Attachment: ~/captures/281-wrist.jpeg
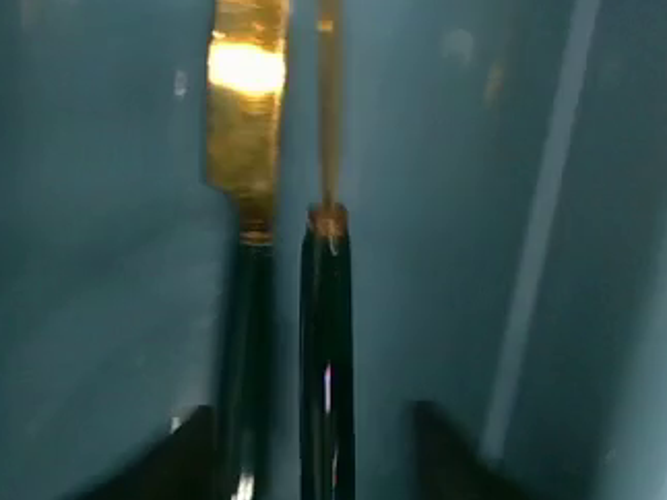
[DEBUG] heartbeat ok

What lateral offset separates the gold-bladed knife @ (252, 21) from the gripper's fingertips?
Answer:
Left 1.4 centimetres.
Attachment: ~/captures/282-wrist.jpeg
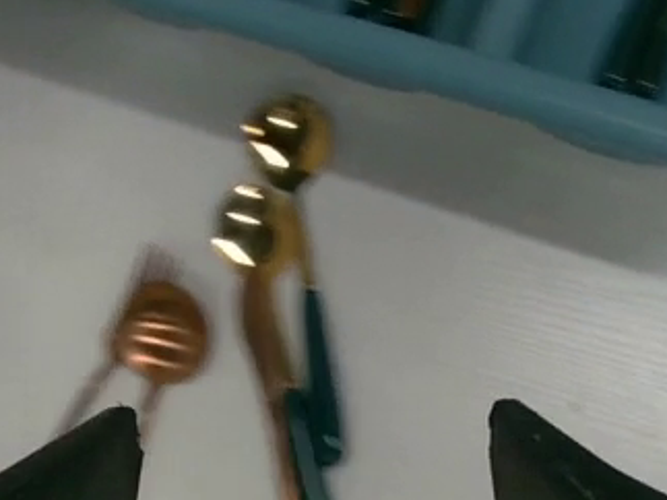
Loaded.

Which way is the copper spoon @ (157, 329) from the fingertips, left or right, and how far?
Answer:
Left 8.2 centimetres.
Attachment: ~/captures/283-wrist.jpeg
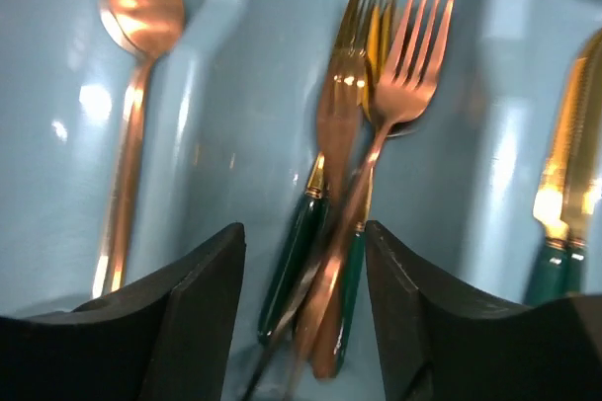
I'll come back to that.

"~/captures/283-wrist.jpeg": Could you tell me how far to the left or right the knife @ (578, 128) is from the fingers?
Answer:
Right 13.7 centimetres.
